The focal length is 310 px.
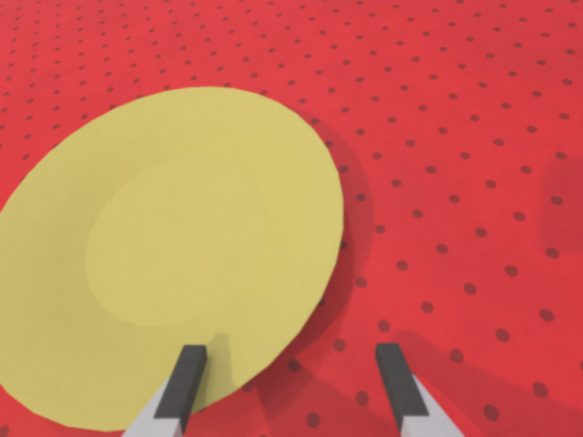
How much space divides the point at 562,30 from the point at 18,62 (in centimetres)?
41.7

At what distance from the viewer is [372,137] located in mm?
183

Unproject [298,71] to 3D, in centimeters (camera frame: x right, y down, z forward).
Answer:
(0.5, -10.3, 21.9)

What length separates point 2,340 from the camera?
12.9 centimetres

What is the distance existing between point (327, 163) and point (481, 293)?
8.8cm

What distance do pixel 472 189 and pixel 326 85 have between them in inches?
4.43

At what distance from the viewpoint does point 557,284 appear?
0.132 metres

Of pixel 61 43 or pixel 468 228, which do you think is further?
pixel 61 43

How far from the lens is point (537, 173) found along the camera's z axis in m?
0.158

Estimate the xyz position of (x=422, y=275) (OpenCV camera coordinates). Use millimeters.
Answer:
(59, 26, 141)

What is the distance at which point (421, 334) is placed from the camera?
0.425 ft

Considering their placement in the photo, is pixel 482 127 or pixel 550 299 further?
pixel 482 127

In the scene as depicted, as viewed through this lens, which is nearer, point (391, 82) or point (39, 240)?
point (39, 240)

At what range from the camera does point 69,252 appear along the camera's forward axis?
162 millimetres

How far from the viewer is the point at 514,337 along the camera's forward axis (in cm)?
12.5

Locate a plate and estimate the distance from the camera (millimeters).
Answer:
(163, 252), 158 millimeters

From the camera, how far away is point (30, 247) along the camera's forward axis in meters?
0.157

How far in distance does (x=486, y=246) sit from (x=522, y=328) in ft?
0.119
